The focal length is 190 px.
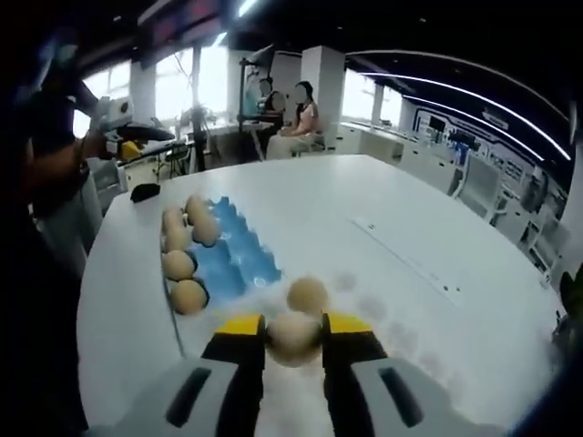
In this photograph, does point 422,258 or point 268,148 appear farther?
point 268,148

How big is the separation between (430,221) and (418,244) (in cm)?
14.7

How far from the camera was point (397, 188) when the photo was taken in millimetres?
594

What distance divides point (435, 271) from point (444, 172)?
2.240 m

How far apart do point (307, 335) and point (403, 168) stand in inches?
109.14

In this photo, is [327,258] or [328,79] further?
[328,79]

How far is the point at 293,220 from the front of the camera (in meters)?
0.383

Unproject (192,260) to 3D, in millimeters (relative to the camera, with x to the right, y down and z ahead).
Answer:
(-130, 47, 219)

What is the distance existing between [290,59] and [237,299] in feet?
17.878

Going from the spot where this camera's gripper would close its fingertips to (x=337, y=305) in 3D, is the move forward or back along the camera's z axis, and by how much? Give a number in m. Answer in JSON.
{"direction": "forward", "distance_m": 0.081}

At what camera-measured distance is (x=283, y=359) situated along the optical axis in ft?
0.293

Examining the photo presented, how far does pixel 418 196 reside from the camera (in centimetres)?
56.8

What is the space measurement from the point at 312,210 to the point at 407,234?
0.222m

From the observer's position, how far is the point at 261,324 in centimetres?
9.9

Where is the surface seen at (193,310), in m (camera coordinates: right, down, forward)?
(-0.105, 0.090, 0.165)

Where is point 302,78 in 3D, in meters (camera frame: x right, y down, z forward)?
(0.200, -3.404, 3.533)

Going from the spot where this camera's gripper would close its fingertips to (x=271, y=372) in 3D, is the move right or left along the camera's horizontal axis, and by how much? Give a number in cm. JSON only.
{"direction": "left", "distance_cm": 3.2}

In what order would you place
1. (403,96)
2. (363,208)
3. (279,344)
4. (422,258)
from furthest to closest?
1. (403,96)
2. (363,208)
3. (422,258)
4. (279,344)

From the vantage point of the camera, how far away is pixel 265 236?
336 millimetres

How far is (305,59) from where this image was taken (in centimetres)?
320.4

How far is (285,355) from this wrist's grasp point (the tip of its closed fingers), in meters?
0.046

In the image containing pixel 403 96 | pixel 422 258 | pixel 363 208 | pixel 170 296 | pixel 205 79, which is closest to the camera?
pixel 170 296

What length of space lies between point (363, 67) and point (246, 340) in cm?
635.9

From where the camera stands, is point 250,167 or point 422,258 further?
point 250,167

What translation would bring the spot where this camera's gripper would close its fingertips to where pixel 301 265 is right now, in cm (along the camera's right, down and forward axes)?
(-0.1, 0.7, 15.7)

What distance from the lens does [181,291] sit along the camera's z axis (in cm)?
16.7

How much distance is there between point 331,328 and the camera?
0.088 meters
